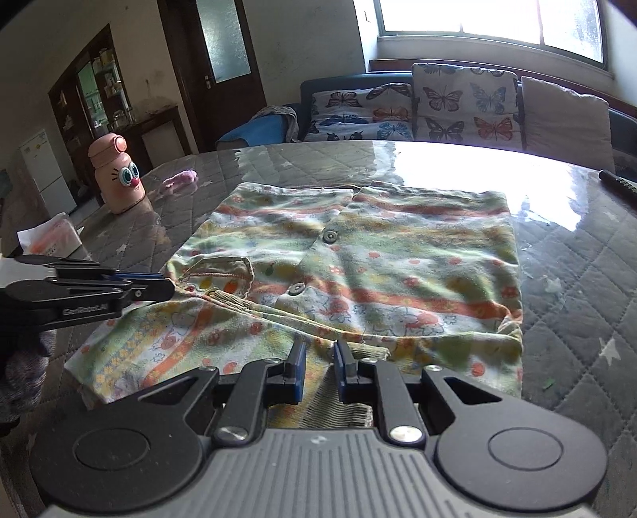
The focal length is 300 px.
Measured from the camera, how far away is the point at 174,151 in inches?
97.57

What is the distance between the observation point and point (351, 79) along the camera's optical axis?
1505 millimetres

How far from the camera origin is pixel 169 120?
222.3 centimetres

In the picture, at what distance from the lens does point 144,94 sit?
2.135m

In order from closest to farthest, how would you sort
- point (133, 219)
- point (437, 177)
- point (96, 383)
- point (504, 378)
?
point (504, 378) → point (96, 383) → point (437, 177) → point (133, 219)

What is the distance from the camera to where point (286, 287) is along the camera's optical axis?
0.232 metres

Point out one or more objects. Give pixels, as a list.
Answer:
- tissue pack [55, 240]

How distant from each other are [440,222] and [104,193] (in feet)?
1.852

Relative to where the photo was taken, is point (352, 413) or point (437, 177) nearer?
point (352, 413)

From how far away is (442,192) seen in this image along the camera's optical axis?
0.292 metres

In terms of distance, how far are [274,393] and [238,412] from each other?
2.6 cm

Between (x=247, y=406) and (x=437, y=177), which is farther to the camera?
(x=437, y=177)

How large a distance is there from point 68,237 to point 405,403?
0.559 metres

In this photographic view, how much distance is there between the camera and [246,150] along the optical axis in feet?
1.871

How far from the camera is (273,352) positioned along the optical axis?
169 millimetres

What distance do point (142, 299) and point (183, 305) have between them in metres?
0.036

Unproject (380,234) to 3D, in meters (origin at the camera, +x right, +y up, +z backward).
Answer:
(0.056, 0.038, -0.265)

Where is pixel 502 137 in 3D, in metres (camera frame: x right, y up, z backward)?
(0.962, 0.724, -1.205)
